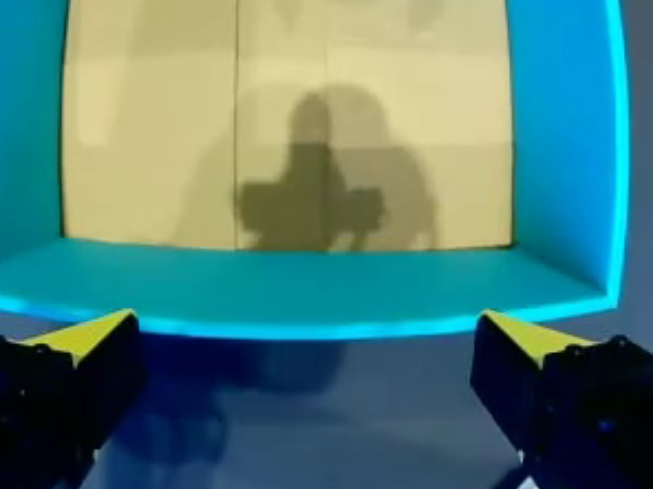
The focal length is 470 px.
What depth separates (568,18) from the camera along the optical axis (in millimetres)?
233

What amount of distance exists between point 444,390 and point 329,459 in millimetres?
118

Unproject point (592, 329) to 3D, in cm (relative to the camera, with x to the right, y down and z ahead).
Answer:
(24.3, 9.1, 38.1)

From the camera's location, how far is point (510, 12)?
30.8 cm

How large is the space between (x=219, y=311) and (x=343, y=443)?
0.744 feet

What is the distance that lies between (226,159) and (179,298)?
0.13m

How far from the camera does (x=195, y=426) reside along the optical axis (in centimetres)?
38.1

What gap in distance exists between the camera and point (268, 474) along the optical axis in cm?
39.5

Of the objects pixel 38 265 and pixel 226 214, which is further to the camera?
pixel 226 214

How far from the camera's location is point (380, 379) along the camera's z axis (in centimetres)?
37.7

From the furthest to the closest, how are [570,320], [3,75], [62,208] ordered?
[570,320], [62,208], [3,75]

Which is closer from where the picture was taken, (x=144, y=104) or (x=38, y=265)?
(x=38, y=265)

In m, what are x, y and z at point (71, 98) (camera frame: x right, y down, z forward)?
(-0.201, -0.107, 0.314)

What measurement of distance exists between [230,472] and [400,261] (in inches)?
10.06

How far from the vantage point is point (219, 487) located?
39.8 cm

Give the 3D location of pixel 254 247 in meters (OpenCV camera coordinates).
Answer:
(-0.053, 0.003, 0.345)

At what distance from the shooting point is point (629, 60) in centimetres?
33.1

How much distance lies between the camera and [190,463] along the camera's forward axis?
1.282 feet

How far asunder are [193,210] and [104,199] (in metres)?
0.07

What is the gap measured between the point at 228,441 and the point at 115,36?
0.35 meters

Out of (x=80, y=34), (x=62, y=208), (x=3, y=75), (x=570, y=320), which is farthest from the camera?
(x=570, y=320)

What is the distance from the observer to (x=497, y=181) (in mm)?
342
